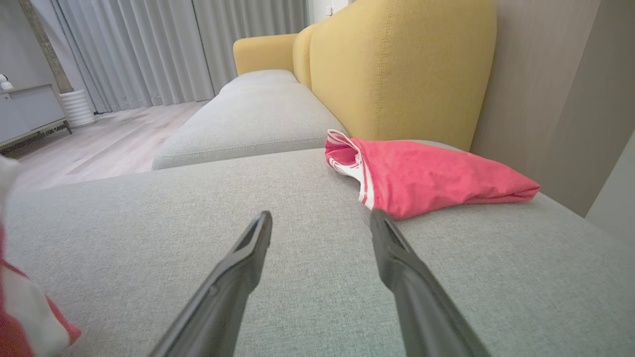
deeper of the folded red cloth near (426, 175) and the yellow backrest near (397, 70) = yellow backrest
camera proximity the spot at pixel (269, 83) vs the spot at pixel (52, 95) = spot at pixel (269, 83)
less depth (the spot at pixel (44, 106) vs the spot at pixel (173, 92)) = spot at pixel (44, 106)
distance from the folded red cloth near (426, 175) to the yellow backrest near (397, 70) (feet) = 1.2
the spot at pixel (269, 83)–the spot at pixel (173, 92) distance (feet) = 8.9
the spot at pixel (55, 175) depth (feet) = 4.9
distance camera to the spot at pixel (501, 267) (feet) = 0.7
